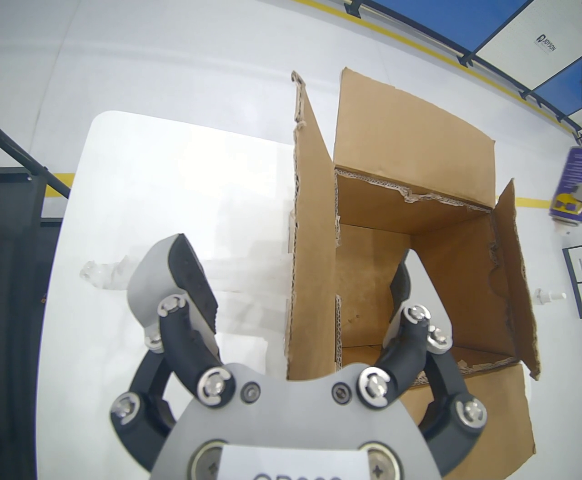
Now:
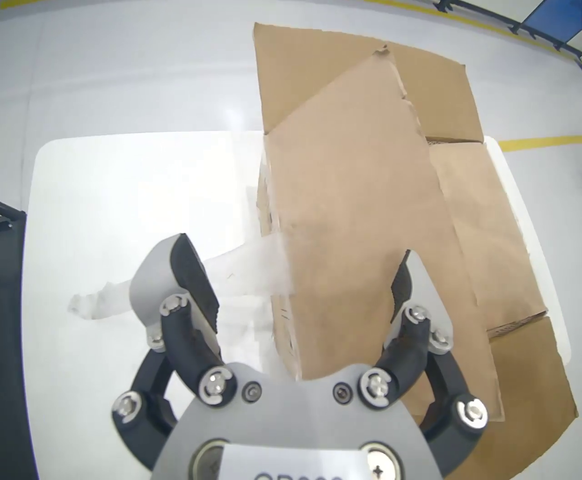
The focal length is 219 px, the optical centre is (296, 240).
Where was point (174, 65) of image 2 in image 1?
[211, 57]
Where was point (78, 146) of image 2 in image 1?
[138, 123]
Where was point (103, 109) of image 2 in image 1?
[133, 81]
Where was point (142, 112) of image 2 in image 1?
[170, 94]
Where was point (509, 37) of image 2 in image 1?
[517, 101]
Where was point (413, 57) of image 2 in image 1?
[455, 123]
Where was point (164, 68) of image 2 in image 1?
[200, 57]
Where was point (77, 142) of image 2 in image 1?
[137, 119]
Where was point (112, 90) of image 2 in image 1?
[145, 66]
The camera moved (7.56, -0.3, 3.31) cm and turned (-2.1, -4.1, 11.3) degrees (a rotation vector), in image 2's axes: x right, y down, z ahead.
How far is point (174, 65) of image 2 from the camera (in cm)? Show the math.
In image 1: (211, 57)
Lens distortion: too large to triangulate
Estimated depth ≈ 111.0 cm
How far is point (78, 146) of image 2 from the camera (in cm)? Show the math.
In image 1: (138, 123)
Lens distortion: too large to triangulate
Estimated depth ≈ 31.7 cm
